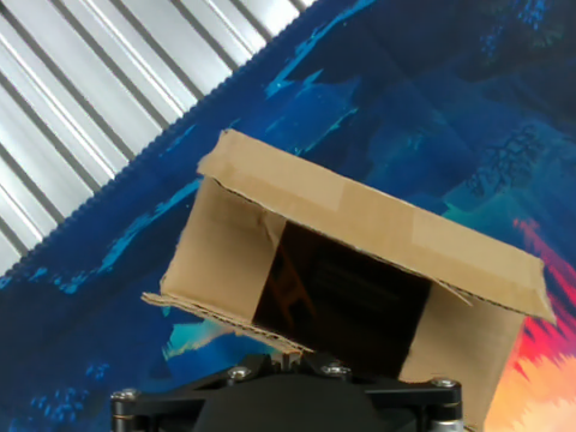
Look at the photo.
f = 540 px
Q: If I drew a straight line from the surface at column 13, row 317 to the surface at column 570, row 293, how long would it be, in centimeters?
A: About 47 cm.
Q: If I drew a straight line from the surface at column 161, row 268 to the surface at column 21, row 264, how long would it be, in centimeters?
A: About 12 cm.
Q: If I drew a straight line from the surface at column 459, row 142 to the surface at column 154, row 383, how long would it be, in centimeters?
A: About 33 cm.
